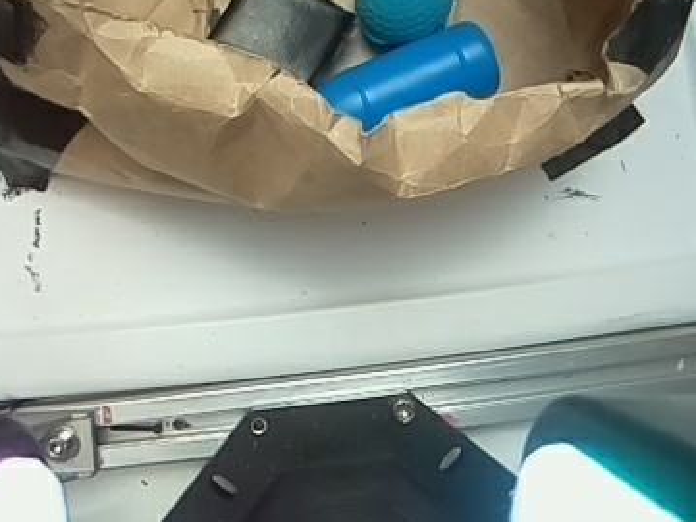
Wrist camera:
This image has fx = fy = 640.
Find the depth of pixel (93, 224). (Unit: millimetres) 270 millimetres.
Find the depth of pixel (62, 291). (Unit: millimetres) 268 millimetres.
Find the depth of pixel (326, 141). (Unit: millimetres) 163 millimetres.
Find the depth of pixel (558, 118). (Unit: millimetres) 185 millimetres.
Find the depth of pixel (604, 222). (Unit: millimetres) 296 millimetres.
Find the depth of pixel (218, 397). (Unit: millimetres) 276 millimetres.
